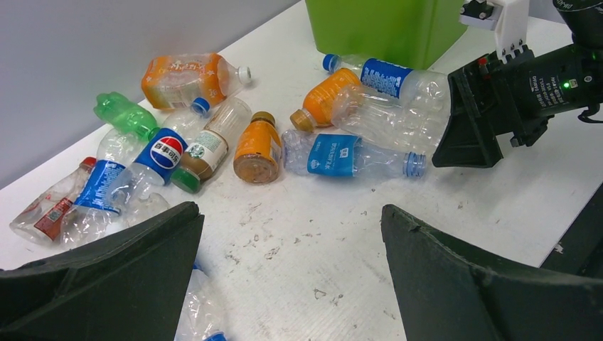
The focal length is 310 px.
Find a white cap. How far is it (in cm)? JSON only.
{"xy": [244, 72], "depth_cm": 57.4}
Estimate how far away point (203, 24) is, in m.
0.651
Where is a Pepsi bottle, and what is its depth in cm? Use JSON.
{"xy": [156, 163], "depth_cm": 46.0}
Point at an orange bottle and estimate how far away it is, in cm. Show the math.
Position in the image: (311, 117)
Opposite edges: (302, 130), (349, 70)
Size in pixels = √((349 - 302)² + (130 - 70)²) = 76 px
True size ≈ 11.6 cm
Depth = focal length · true size / size in pixels = 310 · 11.6 / 76 = 47.3 cm
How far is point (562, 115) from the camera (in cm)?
42.8
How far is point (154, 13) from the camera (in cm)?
57.9
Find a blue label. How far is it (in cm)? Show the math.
Position in the image: (384, 74)
Opposite edges: (380, 92), (389, 63)
Size in pixels = √((389 - 380)² + (92 - 63)²) = 30 px
True size ≈ 4.4 cm
Depth = focal length · true size / size in pixels = 310 · 4.4 / 30 = 45.5 cm
